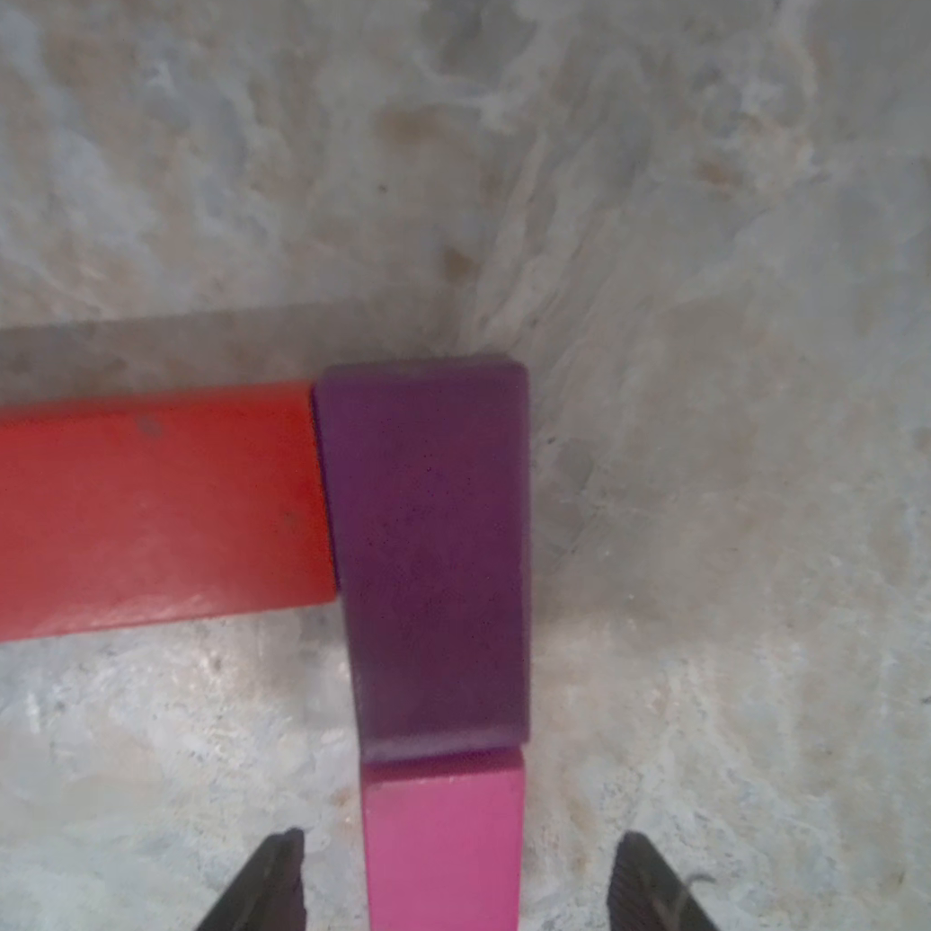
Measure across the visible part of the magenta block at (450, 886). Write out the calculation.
Actual size ~ 2.8 cm
Edges: (367, 891), (520, 883)
Apparent size = sqrt((520 - 367)**2 + (891 - 883)**2) = 153 px
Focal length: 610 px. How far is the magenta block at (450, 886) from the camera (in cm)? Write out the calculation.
Depth = focal length * actual size / apparent size = 610 * 2.8 / 153 = 11.2 cm
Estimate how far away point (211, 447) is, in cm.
8.1
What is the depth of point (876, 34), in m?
0.088
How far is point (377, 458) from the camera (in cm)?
8.4
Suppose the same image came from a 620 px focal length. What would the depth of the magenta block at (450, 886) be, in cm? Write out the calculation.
Depth = focal length * actual size / apparent size = 620 * 2.8 / 153 = 11.3 cm
